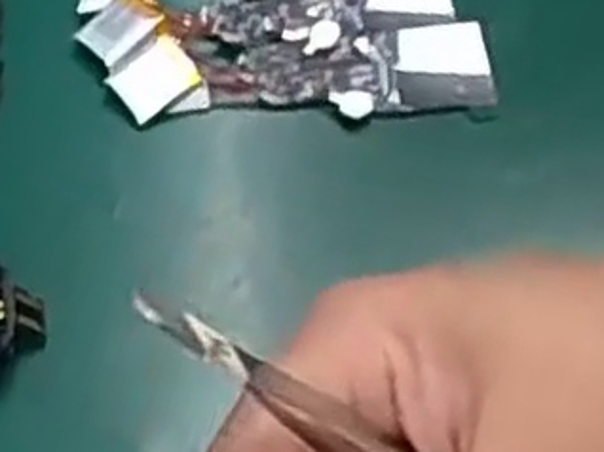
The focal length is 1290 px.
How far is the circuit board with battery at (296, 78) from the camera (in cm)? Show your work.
Edge pixels: (105, 83), (492, 65)
True span ≈ 11.8 cm
Span in pixels = √((492 − 105)² + (83 − 65)²) = 387 px
Depth = focal length × true span / span in pixels = 1290 × 11.8 / 387 = 39.3 cm
